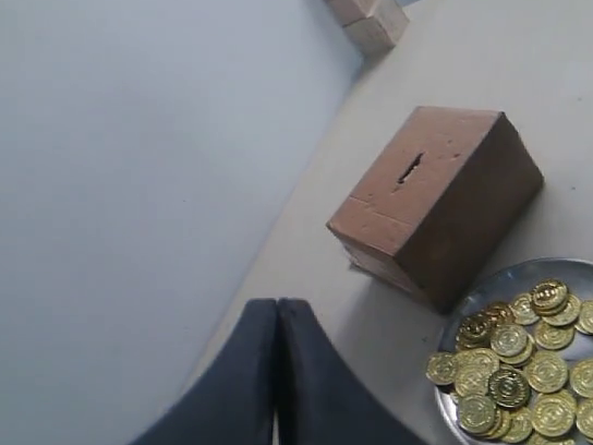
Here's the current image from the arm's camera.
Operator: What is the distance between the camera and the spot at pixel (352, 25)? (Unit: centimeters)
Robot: approximately 101.3 centimeters
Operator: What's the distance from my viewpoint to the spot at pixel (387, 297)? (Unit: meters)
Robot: approximately 0.651 meters
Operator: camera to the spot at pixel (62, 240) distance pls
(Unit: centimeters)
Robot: approximately 68.2 centimeters
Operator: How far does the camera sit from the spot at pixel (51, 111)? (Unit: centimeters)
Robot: approximately 66.9 centimeters
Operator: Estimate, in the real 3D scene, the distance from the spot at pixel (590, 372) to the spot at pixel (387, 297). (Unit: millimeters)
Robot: approximately 238 millimeters
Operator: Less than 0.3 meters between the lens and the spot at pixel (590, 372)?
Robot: no
